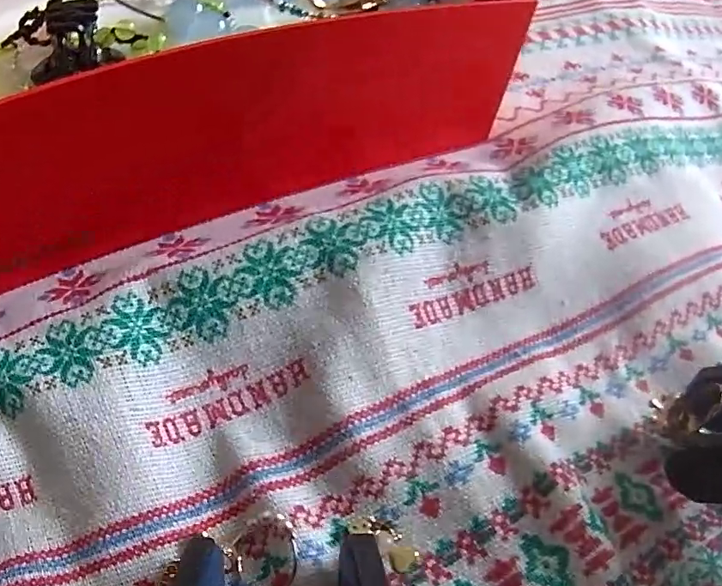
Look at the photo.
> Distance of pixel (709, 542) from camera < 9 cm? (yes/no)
no
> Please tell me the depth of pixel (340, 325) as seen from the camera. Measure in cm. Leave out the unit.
15.0
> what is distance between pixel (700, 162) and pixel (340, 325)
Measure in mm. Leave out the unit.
165
